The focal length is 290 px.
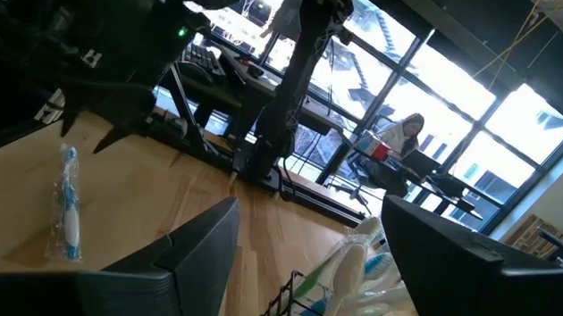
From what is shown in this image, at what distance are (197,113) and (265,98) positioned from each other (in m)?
0.225

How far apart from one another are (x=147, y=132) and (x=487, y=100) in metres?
4.283

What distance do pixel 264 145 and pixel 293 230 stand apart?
7.33 inches

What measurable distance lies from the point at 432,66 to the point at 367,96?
863 millimetres

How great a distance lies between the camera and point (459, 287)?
65 mm

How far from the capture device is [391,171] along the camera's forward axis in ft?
8.592

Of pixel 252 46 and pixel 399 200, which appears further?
pixel 252 46

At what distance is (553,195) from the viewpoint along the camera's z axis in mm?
3804

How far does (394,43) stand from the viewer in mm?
3374

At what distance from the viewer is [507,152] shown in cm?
386.7

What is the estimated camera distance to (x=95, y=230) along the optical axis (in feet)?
1.073

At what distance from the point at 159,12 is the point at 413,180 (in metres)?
2.548

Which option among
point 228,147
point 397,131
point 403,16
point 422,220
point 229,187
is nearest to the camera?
point 422,220

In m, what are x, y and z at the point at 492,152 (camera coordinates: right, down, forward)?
(2.915, -0.080, 3.865)

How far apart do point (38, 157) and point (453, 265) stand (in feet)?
1.548

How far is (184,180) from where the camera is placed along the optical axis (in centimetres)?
51.1

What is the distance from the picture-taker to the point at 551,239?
9.041ft

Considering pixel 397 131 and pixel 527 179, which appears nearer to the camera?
pixel 397 131

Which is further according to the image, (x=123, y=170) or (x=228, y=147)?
(x=228, y=147)

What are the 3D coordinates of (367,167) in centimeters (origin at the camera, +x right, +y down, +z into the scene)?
(88.6, 9.5, 293.2)

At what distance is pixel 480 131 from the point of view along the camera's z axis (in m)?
3.754

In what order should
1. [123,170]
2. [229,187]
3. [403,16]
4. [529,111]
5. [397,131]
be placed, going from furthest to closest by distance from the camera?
[529,111] → [403,16] → [397,131] → [229,187] → [123,170]

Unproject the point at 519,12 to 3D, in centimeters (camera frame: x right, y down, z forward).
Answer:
(273.8, -167.0, 320.3)
